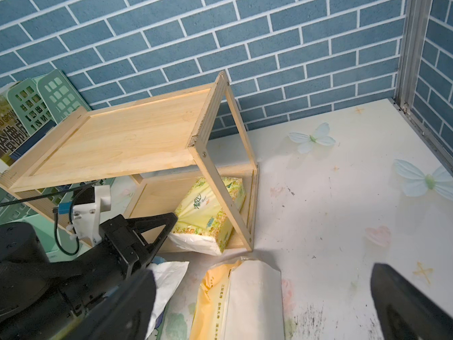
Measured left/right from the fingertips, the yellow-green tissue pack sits 0.090 m to the left.
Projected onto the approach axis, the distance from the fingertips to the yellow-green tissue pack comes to 0.198 m.
